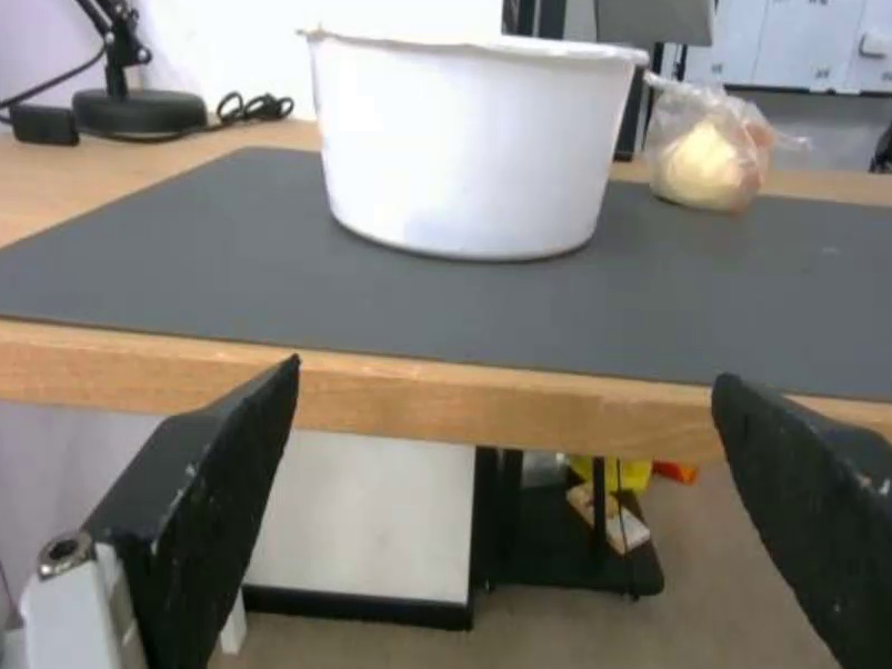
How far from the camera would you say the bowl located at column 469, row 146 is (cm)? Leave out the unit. 29.3
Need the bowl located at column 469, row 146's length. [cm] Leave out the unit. 18.3
